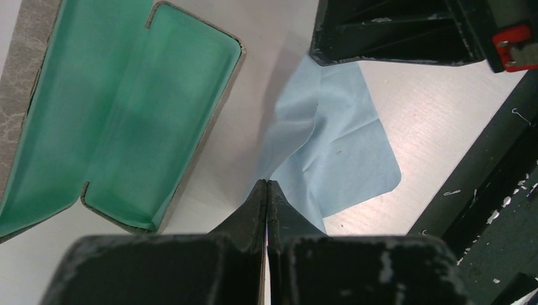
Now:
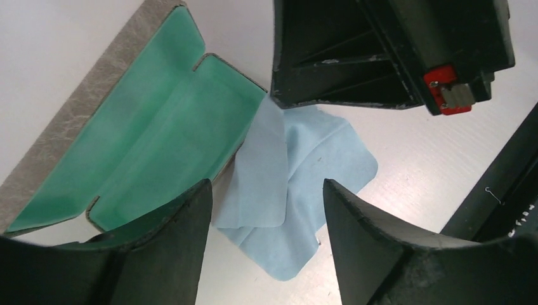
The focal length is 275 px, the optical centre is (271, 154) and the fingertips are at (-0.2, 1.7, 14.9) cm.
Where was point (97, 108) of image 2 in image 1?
[30, 102]
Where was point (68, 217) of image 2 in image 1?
[63, 208]
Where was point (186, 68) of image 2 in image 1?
[137, 27]
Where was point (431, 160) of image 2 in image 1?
[444, 89]
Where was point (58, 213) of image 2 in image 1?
[48, 207]
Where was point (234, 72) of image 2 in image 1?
[194, 20]
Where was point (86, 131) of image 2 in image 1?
[31, 129]
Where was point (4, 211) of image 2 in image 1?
out of view
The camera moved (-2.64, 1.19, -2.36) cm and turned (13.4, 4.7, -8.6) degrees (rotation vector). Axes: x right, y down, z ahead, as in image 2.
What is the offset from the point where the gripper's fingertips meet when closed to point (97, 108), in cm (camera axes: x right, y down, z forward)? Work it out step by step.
Same point in image 1: (30, 102)
Lens distortion: small
Corrected for the turn = (30, 102) rotated by (-13.4, -4.7, 8.6) degrees = (3, 127)
Shift in x = 3 - 97 = -94 px
Pixels from centre = 3 - 271 = -268 px
Depth = (focal length * move right - pixels from centre * move ahead) / shift = (275 * (-2.64) - (-268) * (-2.36)) / (-94) = (-726 - 632.48) / (-94) = -1358.48 / (-94) = 14.5 cm
Right of the camera = (x - centre x) * depth / focal length = (97 - 271) * 14.5 / 275 = -9.2 cm
Down from the camera = (y - centre y) * depth / focal length = (108 - 154) * 14.5 / 275 = -2.4 cm
Offset = (right, down, depth) - fingertips = (-9.2, -2.4, 14.5) - (-0.2, 1.7, 14.9) = (-9.0, -4.1, -0.4) cm
Would closing now pinch that exact spot? no
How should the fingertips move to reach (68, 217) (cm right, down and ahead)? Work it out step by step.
Same point in image 1: (63, 208)
Lens distortion: small
Corrected for the turn = (63, 208) rotated by (-13.4, -4.7, 8.6) degrees = (-3, 246)
Shift in x = -3 - 68 = -71 px
Pixels from centre = -3 - 271 = -274 px
Depth = (focal length * move right - pixels from centre * move ahead) / shift = (275 * (-2.64) - (-274) * (-2.36)) / (-71) = (-726 - 646.64) / (-71) = -1372.64 / (-71) = 19.3 cm
Right of the camera: about -14.4 cm
Down from the camera: about 4.5 cm
Offset = (right, down, depth) - fingertips = (-14.4, 4.5, 19.3) - (-0.2, 1.7, 14.9) = (-14.2, 2.8, 4.4) cm
Would closing now pinch that exact spot? no
